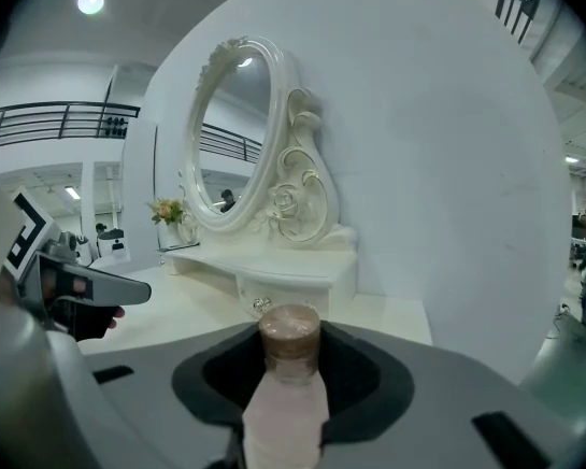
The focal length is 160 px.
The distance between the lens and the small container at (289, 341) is 0.078 m.
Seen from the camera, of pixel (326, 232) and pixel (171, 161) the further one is pixel (171, 161).
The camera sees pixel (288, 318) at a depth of 0.092 m.
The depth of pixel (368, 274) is 0.276 m.
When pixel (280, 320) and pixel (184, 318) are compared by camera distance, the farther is pixel (184, 318).
